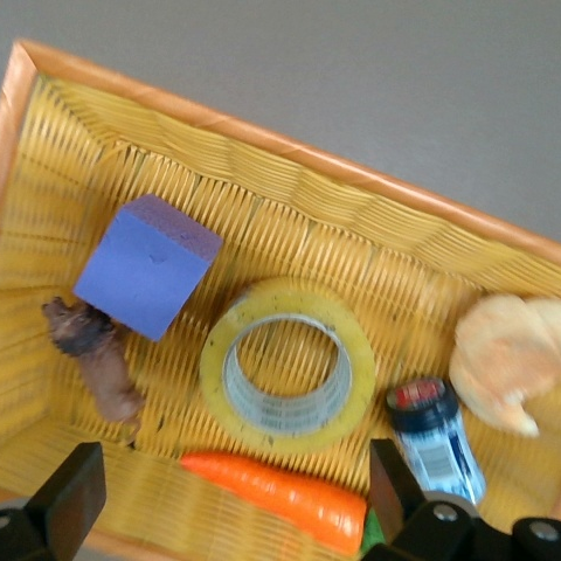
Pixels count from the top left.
Q1. how far to the orange carrot at <318, 507> from the fingertips
(in centimeters) Just the number.
A1. 19.9

Q2. How far to go forward till I'm level with the yellow tray at <87, 139>? (in centimeters) Just the number.
A2. 14.2

Q3. Which way to the tape at <295, 423> from the tool tip, left or right?
A3. right

Q4. left or right of the gripper, the yellow tray at <87, 139>?
A4. left

Q5. How much more must the gripper move forward for its fingers to be level with the tape at <295, 423>? (in centimeters) Just the number.
A5. 13.4

Q6. Gripper frame: the yellow tray at <87, 139>'s up/down offset from the tool axis? (in centimeters) Just the number. Count up as positive.
A6. 13.6

